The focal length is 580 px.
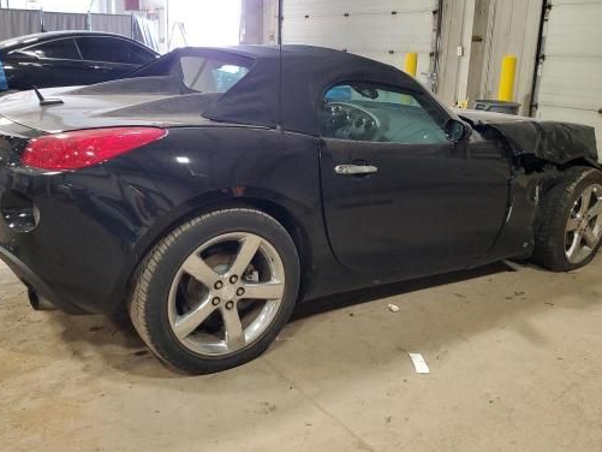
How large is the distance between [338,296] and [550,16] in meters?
7.51

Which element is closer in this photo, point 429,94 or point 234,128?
point 234,128

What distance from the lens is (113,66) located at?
8.30m

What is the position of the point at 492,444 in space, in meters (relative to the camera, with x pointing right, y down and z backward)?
(0.68, 0.77, -2.11)

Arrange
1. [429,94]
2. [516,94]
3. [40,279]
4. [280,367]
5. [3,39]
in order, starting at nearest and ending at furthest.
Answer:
[40,279], [280,367], [429,94], [516,94], [3,39]

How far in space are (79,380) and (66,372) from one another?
95mm

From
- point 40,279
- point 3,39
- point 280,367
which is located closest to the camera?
point 40,279

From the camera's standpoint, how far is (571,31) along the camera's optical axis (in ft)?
28.1

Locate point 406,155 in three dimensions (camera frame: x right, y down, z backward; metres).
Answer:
(0.51, -0.34, -2.80)

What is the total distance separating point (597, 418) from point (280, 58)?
1.98 meters

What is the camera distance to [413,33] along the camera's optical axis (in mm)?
10918

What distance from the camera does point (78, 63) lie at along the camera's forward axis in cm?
803

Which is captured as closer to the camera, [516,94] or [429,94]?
[429,94]

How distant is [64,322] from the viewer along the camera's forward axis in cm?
283

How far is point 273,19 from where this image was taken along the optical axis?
587 inches

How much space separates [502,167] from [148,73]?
2.16 metres

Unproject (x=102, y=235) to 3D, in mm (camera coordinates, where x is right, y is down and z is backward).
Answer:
(-709, 32, -2082)

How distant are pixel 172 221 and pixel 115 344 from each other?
2.64 feet

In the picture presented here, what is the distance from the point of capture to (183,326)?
7.60 ft

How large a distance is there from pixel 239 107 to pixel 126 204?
68 cm

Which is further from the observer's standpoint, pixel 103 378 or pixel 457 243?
pixel 457 243

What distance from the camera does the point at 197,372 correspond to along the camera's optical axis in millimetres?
2417

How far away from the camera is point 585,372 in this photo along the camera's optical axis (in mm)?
2633
